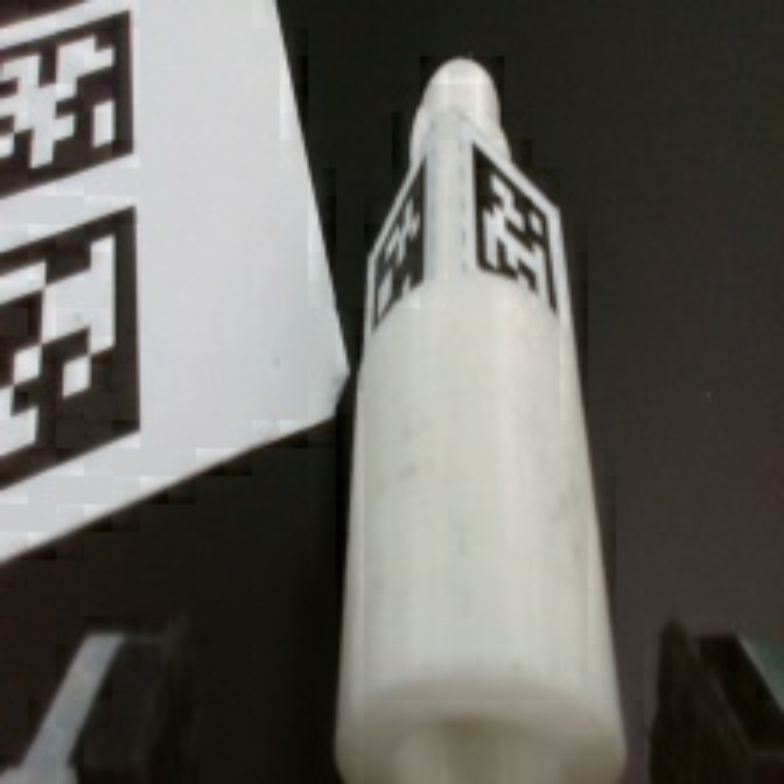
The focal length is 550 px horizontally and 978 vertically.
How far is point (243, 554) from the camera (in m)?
0.12
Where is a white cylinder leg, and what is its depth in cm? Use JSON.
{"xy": [474, 491], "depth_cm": 7.6}
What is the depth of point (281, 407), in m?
0.13
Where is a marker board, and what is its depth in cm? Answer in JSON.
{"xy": [141, 316], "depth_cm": 14.5}
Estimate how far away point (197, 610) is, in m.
0.11
